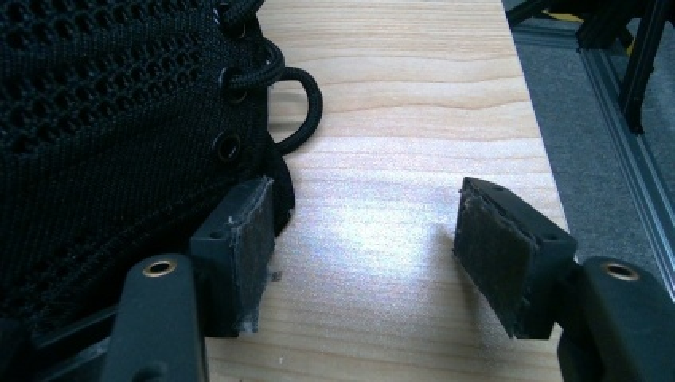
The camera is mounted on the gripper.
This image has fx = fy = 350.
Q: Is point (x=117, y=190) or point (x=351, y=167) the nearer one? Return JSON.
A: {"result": "point (x=117, y=190)"}
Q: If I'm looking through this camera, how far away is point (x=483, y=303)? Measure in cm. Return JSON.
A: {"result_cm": 11.3}
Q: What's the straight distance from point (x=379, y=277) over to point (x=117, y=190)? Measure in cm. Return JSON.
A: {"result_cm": 8.5}
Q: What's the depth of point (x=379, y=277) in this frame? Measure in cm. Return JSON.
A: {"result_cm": 11.7}
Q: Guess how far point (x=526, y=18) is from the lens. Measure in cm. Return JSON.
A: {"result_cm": 100.7}
